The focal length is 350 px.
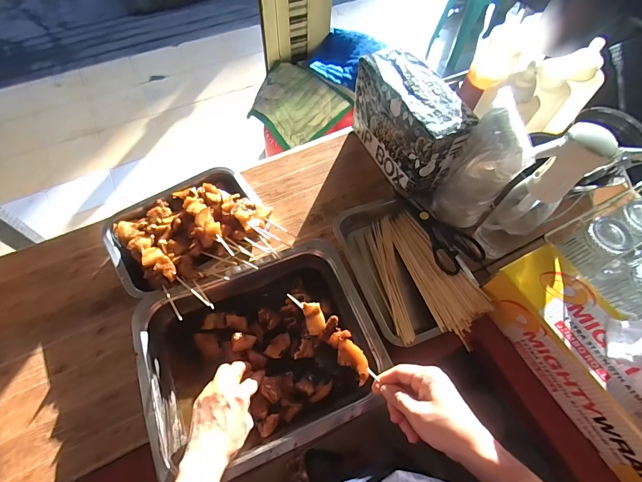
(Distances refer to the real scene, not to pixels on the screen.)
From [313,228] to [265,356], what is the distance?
10.02 inches

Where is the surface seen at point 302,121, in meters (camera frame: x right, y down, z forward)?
(-0.072, -0.473, 1.379)

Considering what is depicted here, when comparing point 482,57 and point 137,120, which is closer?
point 482,57

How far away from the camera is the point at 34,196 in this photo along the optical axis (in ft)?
5.995

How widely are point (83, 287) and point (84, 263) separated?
0.043 meters

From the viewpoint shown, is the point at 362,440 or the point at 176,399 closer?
the point at 176,399

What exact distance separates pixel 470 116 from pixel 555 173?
0.185 meters

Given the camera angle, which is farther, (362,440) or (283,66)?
(283,66)

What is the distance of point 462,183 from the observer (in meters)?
0.608

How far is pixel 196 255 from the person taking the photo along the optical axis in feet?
1.869

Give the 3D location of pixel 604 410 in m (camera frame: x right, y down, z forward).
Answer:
(0.376, 0.225, 0.461)

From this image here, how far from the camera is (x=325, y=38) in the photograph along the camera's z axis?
1.517 meters

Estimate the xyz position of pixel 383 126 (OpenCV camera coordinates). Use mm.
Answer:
(123, -225, 684)

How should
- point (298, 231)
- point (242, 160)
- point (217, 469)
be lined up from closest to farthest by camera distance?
point (217, 469) < point (298, 231) < point (242, 160)

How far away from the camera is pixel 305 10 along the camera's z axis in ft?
4.531

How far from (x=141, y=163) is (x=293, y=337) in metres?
1.902

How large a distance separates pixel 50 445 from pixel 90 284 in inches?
9.69

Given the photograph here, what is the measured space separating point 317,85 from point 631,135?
974 mm

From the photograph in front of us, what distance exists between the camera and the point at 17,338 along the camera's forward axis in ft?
1.791

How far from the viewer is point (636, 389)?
1.427ft

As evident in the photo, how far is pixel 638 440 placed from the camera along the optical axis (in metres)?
0.434

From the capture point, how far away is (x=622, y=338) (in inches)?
18.40

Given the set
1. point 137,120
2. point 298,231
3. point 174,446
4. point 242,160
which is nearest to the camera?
point 174,446
